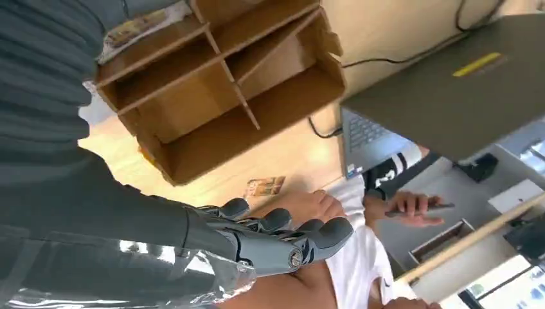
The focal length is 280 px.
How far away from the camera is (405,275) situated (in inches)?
90.96

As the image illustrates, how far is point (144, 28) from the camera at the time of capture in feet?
0.79
